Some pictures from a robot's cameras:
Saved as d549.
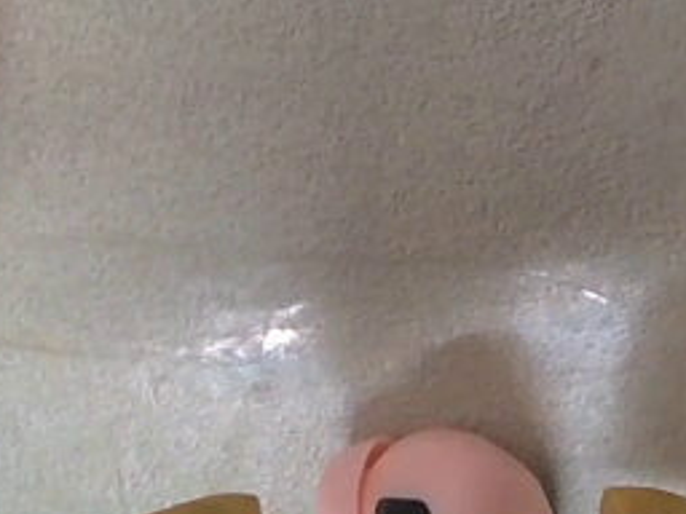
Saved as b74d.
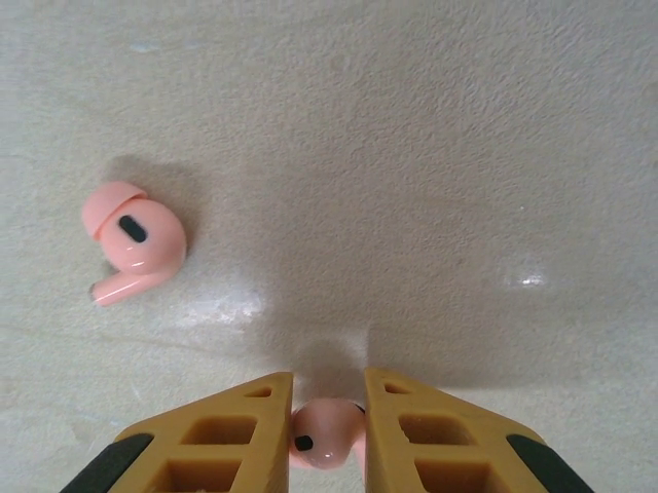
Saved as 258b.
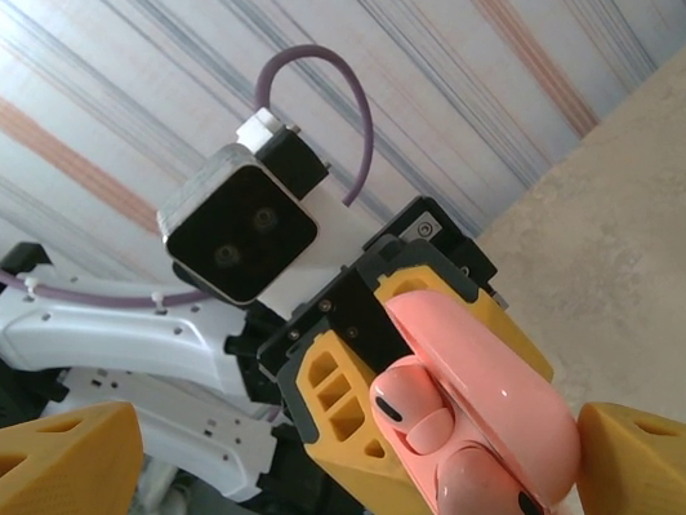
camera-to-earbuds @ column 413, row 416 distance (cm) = 11.2
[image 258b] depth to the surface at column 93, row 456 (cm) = 8.2
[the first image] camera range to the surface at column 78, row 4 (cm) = 9.4
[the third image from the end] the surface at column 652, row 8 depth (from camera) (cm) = 7.9
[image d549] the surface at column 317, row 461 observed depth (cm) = 11.3
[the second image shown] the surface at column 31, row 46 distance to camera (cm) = 7.7
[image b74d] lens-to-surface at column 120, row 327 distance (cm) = 10.4
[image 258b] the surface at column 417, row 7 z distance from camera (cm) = 63.3
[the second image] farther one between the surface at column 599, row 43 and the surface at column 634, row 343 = surface at column 634, row 343
